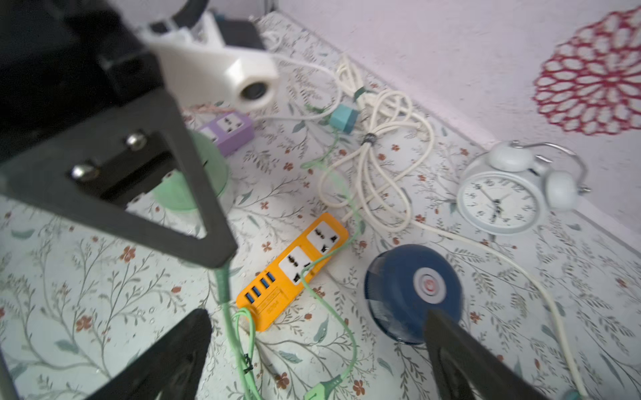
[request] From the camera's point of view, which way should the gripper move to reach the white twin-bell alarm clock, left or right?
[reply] right
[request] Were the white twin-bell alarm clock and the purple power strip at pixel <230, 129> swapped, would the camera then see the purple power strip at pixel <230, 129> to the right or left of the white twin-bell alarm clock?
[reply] right
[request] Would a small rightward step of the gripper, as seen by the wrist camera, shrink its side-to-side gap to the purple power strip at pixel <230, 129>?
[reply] no
